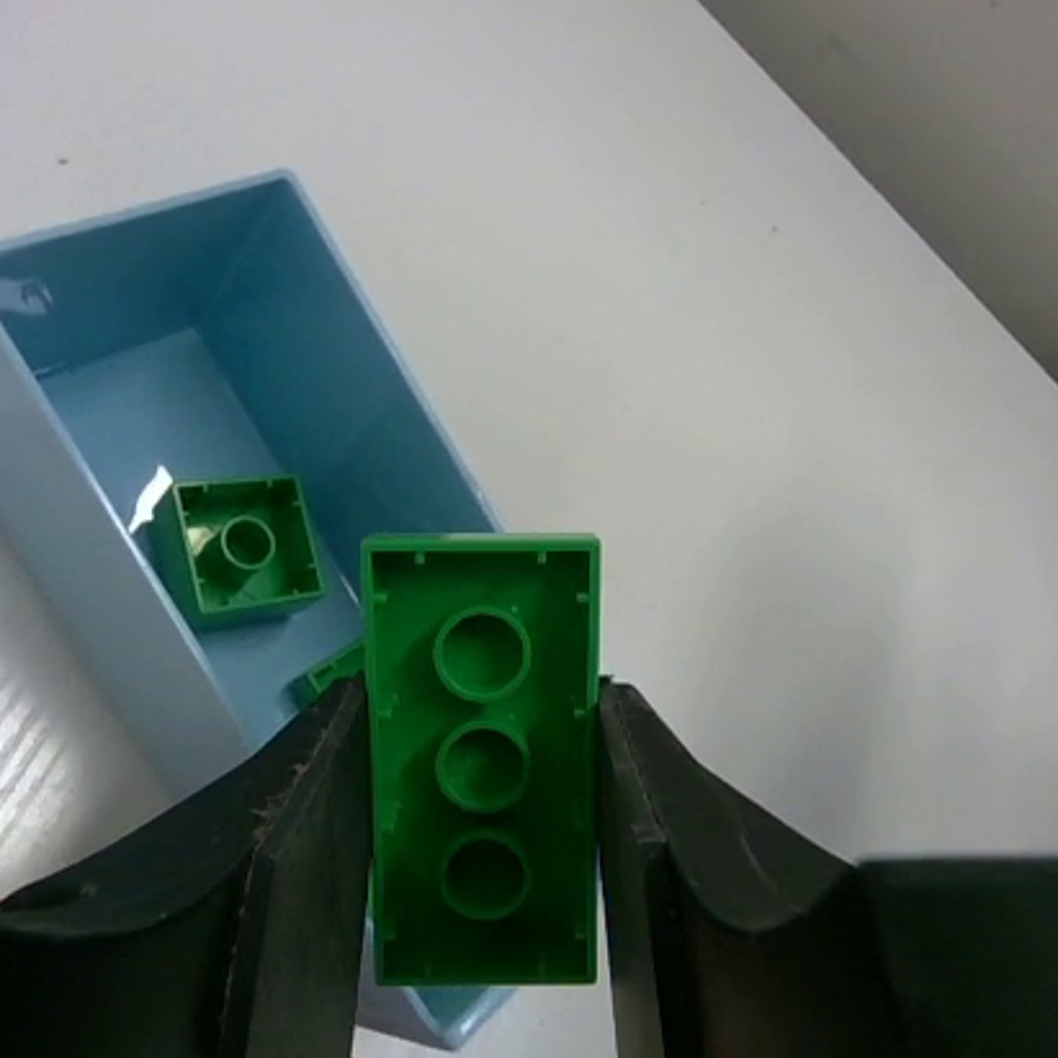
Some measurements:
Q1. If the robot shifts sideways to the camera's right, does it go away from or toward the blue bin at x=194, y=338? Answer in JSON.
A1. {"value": "away from"}

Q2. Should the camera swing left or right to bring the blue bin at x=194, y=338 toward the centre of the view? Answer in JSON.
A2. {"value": "left"}

